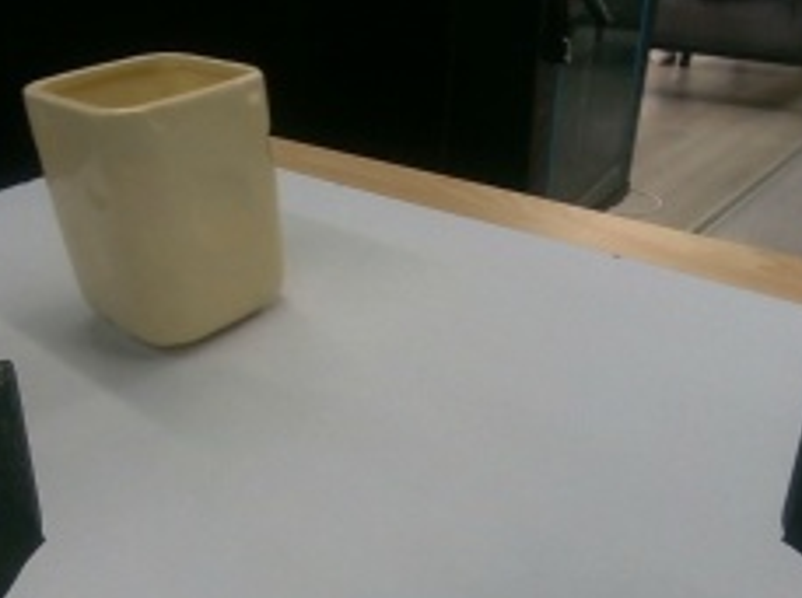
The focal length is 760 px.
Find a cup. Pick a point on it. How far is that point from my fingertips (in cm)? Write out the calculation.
Where the fingertips would meet: at (416, 449), depth: about 11.2 cm
Cup: at (148, 120), depth: about 28.9 cm
Forward = object depth - fingertip depth = 28.9 - 11.2 = 17.7 cm
Right of the fingertips: about -8.8 cm
Down from the fingertips: about -11.5 cm
Straight-line distance = sqrt(forward^2 + right^2 + down^2) = sqrt(17.7^2 + (-8.8)^2 + (-11.5)^2) = 22.9 cm
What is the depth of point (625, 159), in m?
2.107
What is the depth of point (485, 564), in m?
0.240
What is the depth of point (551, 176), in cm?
167.7
